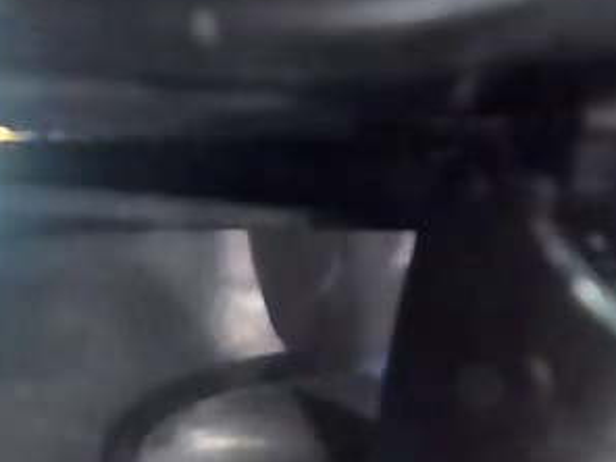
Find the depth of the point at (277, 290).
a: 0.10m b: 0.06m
a: 0.10m
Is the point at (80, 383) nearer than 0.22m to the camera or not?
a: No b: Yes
b: Yes
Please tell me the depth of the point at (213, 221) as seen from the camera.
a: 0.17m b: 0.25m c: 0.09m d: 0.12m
c: 0.09m
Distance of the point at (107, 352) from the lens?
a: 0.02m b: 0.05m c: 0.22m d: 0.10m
d: 0.10m
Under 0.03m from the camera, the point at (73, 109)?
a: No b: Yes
a: No
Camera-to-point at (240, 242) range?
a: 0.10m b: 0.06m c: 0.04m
a: 0.10m
